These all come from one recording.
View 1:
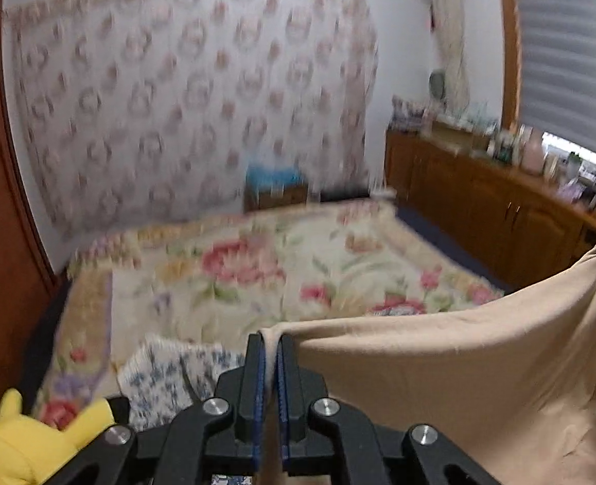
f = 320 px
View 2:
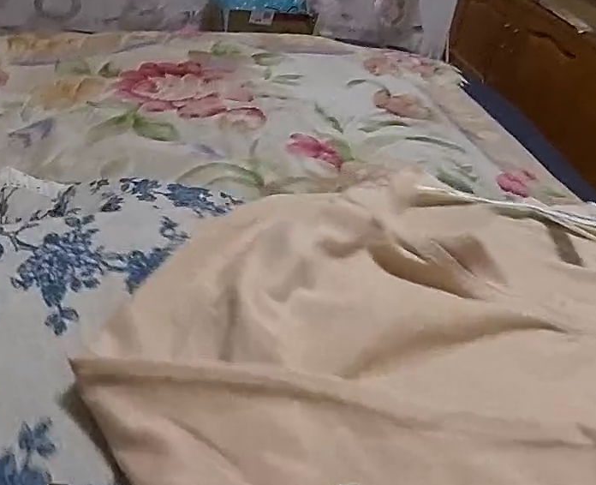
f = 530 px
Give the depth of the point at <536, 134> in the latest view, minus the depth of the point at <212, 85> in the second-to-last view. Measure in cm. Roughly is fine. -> -42cm.
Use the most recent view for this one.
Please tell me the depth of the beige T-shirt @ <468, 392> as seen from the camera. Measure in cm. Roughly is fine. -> Approx. 16cm.
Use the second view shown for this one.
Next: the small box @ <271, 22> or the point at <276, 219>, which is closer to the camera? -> The point at <276, 219>.
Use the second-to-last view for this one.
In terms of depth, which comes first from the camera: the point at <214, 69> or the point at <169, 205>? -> The point at <214, 69>.
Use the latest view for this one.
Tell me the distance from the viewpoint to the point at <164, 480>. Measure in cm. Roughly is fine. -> Approx. 11cm.
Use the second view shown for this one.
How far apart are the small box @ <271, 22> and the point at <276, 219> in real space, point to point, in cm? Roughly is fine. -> Approx. 166cm.
